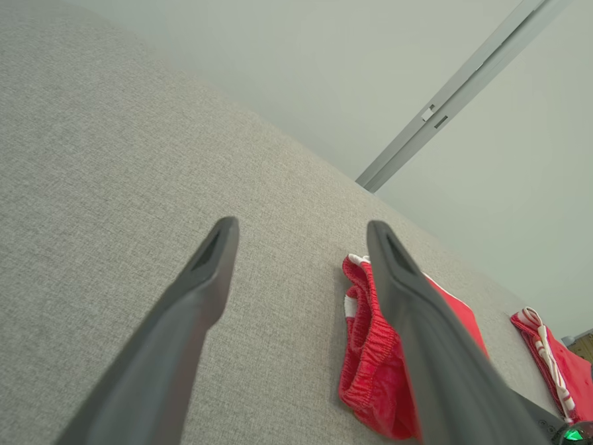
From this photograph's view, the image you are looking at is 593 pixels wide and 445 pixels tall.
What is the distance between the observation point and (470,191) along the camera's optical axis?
2.582 ft

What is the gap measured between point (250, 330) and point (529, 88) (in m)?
0.740

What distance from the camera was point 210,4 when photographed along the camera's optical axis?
57.6 cm

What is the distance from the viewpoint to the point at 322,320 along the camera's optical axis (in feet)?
0.798

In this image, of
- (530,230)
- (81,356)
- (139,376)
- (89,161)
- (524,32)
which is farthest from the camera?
(530,230)

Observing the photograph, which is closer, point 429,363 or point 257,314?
point 429,363

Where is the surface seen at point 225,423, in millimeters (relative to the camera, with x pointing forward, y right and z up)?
(167, -37, -103)

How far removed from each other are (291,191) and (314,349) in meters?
0.164

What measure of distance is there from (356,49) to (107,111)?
513mm

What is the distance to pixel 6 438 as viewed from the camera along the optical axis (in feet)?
0.393

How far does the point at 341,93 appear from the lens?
66.9 cm

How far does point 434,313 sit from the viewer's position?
0.249ft

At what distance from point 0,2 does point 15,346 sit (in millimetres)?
317

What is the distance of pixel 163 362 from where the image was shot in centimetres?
6.5

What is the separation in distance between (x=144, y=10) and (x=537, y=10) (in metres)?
0.714

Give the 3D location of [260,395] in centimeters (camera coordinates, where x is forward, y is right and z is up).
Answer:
(18.5, -2.0, -9.8)

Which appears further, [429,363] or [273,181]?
[273,181]

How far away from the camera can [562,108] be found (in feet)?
2.141

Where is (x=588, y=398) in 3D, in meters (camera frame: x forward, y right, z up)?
(0.387, 0.357, -0.215)

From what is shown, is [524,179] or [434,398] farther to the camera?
[524,179]

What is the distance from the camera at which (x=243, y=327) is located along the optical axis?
0.665ft

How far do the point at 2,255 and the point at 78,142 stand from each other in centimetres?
9.5

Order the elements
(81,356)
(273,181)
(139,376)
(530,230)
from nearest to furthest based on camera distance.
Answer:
1. (139,376)
2. (81,356)
3. (273,181)
4. (530,230)
